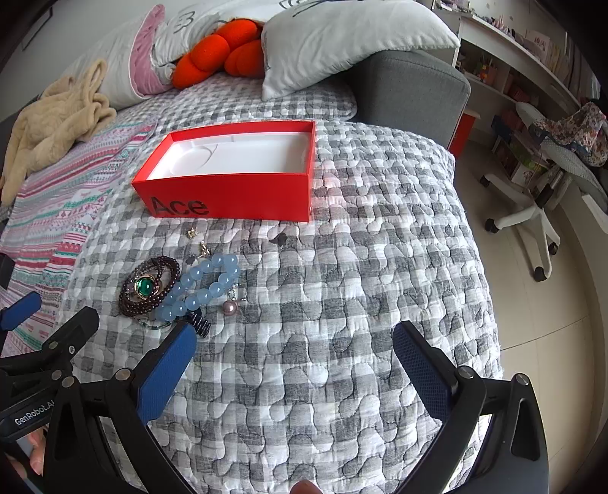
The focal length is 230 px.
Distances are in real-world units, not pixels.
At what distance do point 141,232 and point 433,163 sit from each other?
0.395 metres

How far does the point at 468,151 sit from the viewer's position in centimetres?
100.6

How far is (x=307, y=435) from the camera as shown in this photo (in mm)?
126

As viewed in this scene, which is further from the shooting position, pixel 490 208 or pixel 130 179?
pixel 490 208

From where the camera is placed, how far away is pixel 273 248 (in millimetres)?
205

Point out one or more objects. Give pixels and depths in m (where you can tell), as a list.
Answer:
- box [236,190]: 0.191 m
- bracelet [207,289]

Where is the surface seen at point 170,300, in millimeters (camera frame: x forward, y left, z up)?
(169, 104, -36)

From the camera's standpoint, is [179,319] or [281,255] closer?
[179,319]

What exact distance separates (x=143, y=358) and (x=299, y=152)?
0.687ft

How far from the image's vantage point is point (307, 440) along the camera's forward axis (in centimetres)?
12.3

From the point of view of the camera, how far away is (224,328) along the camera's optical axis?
17.1 cm

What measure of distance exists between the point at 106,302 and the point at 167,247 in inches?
3.62

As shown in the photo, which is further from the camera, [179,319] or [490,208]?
[490,208]

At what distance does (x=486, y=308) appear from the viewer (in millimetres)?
171

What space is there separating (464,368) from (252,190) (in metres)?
0.189

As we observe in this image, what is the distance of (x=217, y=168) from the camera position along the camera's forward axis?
8.60 inches

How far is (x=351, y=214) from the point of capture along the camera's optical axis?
0.739 ft

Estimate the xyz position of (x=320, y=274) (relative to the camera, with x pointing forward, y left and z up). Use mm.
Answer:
(191, -20, -15)
